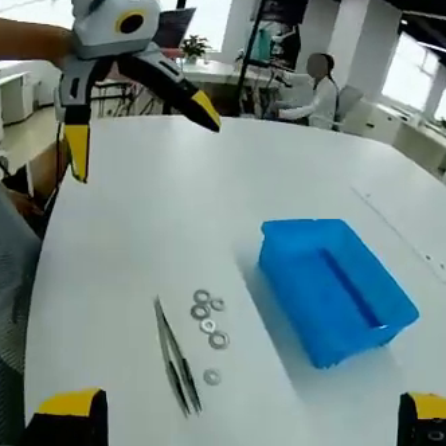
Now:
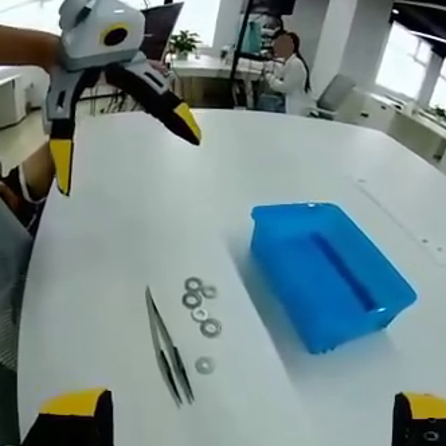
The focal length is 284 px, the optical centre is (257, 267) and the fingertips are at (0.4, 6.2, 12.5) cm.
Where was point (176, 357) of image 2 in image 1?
[185, 368]
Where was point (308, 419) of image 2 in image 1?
[312, 433]
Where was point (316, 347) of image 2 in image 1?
[320, 362]
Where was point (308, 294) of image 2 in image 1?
[315, 311]
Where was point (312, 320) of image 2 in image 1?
[317, 335]
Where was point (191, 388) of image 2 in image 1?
[199, 399]
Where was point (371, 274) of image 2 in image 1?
[375, 291]
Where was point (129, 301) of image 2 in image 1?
[137, 311]
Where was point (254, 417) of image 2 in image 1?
[260, 428]
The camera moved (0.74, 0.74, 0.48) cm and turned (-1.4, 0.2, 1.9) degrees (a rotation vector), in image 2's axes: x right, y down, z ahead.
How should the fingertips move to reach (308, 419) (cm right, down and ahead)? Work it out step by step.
Same point in image 1: (312, 433)
Lens distortion: too large to triangulate
Estimated depth: about 20.2 cm
Right of the camera: about 4.1 cm
Down from the camera: about 12.2 cm
From the fingertips = (right, down, depth) - fingertips = (4.1, 12.2, 20.2) - (0.4, 6.2, 12.5) = (3.7, 6.0, 7.7) cm
If I closed now, would that point be between the fingertips? no
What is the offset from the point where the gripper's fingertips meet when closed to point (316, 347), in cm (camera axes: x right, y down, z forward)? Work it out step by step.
Same point in image 1: (320, 362)
Lens distortion: small
With the camera's turn undone = (320, 362) rotated by (1.4, -0.2, -1.9) degrees = (321, 352)
Disparity in x = 321 - 316 = 5 px, too small to triangulate
Estimated depth: about 23.8 cm
Right of the camera: about 5.2 cm
Down from the camera: about 6.9 cm
From the fingertips = (right, down, depth) - fingertips = (5.2, 6.9, 23.8) - (0.4, 6.2, 12.5) = (4.8, 0.7, 11.3) cm
If I closed now, would that point be between the fingertips? no
